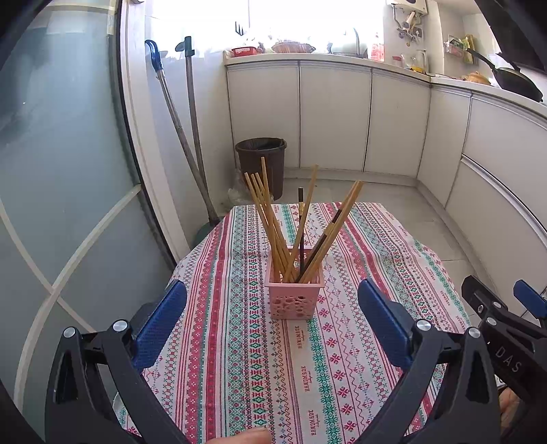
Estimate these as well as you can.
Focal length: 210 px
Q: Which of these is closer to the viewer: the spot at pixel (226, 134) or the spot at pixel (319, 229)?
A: The spot at pixel (319, 229)
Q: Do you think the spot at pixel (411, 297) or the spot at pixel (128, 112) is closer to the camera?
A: The spot at pixel (128, 112)
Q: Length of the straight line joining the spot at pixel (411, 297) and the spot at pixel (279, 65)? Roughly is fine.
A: 1.15 m
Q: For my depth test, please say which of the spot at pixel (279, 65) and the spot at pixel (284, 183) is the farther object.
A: The spot at pixel (284, 183)
